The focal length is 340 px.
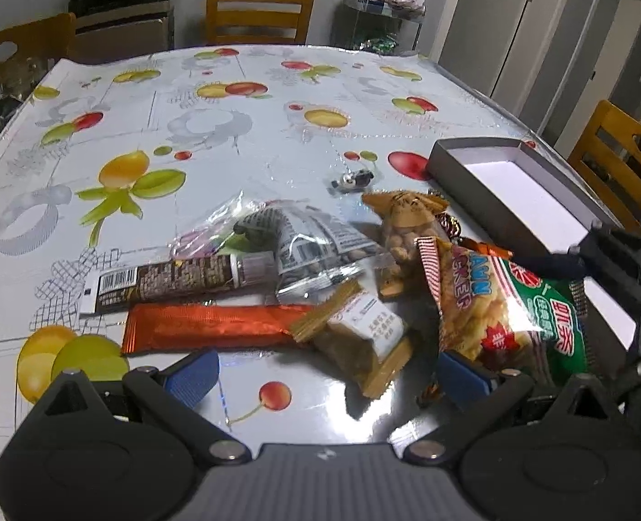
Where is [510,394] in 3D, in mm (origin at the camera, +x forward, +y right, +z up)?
(77, 52, -37)

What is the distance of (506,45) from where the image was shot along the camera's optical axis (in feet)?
5.953

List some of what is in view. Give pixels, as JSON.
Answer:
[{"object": "grey shallow cardboard box", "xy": [456, 159]}]

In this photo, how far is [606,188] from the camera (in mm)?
815

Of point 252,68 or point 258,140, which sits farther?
point 252,68

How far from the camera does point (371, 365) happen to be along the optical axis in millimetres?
166

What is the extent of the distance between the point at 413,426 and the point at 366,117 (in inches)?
14.88

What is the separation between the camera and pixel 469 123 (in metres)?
0.482

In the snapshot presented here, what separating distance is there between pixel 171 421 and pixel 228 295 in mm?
145

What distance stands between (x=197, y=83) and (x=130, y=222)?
0.307m

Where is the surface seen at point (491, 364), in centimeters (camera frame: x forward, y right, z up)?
(14.9, 8.6, -5.2)

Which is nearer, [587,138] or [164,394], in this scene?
[164,394]

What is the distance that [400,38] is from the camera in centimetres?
131.7

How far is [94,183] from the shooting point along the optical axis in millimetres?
262

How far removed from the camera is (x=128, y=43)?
796mm

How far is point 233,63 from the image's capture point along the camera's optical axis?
50.7 centimetres

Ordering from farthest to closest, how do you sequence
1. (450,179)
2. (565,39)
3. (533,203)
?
(565,39) → (533,203) → (450,179)

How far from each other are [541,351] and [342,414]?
4.36 inches
